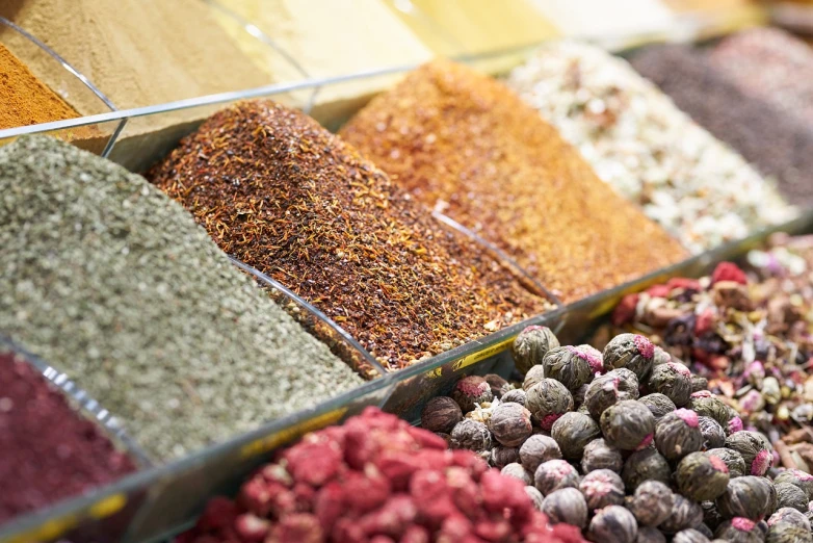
What gripper opening do I need for the round dried tea ball at column 702, row 476? Round it.
Answer:
I'd say 2 cm.
